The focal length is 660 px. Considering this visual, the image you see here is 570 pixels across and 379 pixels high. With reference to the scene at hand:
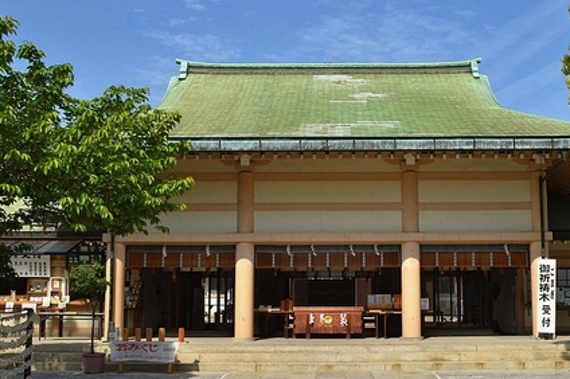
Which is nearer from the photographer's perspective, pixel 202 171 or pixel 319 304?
pixel 202 171

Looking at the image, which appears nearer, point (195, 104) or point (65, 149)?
point (65, 149)

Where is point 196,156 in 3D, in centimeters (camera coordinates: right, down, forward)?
(-228, -85, 1719)

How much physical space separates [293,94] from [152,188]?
1359 centimetres

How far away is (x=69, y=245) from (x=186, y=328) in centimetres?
469

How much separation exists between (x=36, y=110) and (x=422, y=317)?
50.7 ft

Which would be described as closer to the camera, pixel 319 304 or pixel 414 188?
pixel 414 188

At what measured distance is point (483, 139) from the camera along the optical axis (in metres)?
16.0

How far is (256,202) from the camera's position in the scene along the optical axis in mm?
17614

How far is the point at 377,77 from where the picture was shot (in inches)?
937

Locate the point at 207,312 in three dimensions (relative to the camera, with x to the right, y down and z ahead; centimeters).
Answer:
(-261, 417, 2234)

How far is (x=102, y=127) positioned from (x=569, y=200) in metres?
16.8

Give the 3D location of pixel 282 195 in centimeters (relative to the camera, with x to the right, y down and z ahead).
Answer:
(-5, 16, 1764)

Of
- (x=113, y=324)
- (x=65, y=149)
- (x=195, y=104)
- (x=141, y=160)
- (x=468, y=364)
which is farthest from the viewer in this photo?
(x=195, y=104)

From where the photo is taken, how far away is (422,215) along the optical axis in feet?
56.6

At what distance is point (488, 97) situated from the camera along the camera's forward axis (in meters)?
21.2

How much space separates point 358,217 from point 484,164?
3.68 meters

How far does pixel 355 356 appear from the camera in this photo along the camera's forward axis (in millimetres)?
15117

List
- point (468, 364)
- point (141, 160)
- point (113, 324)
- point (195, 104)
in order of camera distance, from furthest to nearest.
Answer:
point (195, 104) > point (113, 324) > point (468, 364) > point (141, 160)

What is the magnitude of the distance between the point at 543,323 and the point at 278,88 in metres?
11.5

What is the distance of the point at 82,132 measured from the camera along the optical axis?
7.87 metres

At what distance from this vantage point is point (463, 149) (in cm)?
1600

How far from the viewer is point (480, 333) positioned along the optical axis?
19294mm
